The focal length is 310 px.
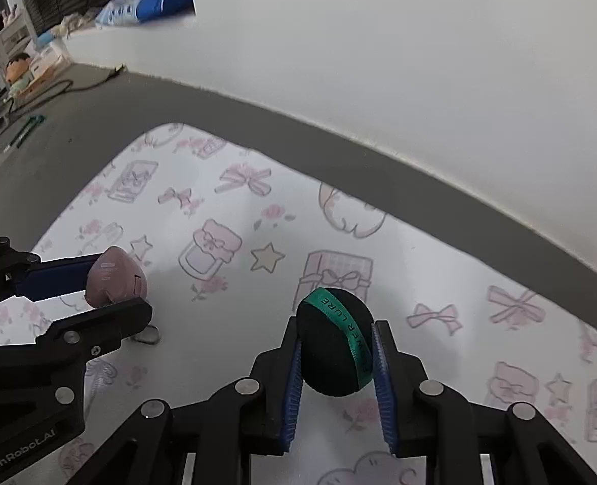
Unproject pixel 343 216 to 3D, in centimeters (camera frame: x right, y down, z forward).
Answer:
(2.7, -1.6, 18.8)

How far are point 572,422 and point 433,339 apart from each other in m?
0.11

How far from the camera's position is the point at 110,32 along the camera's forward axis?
309 millimetres

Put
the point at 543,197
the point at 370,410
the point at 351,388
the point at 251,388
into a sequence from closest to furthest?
the point at 251,388, the point at 351,388, the point at 370,410, the point at 543,197

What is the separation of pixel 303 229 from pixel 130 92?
1.044ft

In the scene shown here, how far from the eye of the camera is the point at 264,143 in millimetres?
231

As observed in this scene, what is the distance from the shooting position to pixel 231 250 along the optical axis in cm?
18.3

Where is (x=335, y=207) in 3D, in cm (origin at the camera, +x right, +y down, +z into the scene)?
(2.3, -2.2, 19.2)

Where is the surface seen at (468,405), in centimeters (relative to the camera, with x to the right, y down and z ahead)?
(4.1, 4.1, 6.2)

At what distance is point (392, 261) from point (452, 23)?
13.6 centimetres

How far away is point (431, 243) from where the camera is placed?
0.565ft

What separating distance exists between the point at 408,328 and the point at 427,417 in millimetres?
86

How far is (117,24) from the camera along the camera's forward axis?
10.64 inches

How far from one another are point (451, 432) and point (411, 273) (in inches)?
4.59

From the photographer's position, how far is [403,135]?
0.640ft

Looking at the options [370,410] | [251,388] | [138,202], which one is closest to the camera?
[251,388]

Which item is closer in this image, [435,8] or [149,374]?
[435,8]

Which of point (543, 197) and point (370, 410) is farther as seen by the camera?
point (543, 197)

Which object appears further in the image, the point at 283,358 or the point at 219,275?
the point at 219,275

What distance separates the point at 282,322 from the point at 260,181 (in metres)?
0.10

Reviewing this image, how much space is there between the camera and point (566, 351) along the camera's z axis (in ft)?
0.41

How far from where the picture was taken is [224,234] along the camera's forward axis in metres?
0.19

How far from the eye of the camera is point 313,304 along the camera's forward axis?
108 mm
